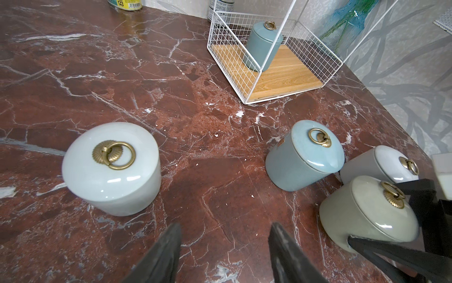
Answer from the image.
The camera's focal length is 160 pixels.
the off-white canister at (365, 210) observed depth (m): 0.18
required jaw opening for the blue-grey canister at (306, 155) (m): 0.07
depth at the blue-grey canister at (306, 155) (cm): 20
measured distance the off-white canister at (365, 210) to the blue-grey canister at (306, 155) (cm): 8
